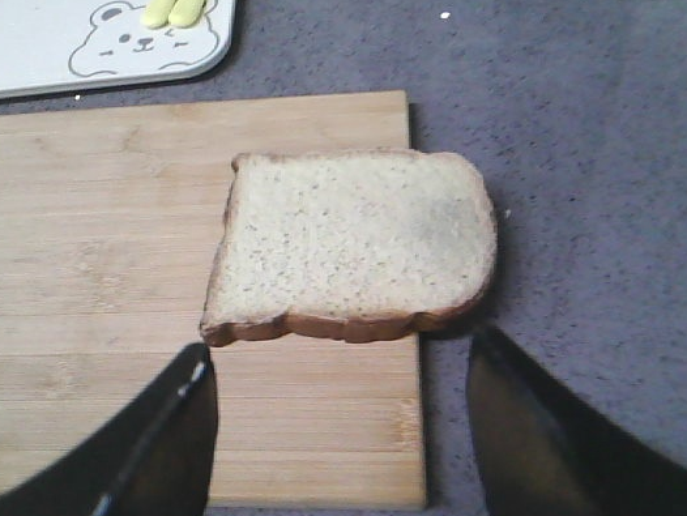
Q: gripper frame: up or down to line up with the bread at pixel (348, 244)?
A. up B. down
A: B
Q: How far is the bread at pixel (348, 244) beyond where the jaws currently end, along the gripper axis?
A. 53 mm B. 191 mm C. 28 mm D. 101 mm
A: B
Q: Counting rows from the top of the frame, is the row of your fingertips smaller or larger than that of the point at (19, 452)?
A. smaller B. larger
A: A
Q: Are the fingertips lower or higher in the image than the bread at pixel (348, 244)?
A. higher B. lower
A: B
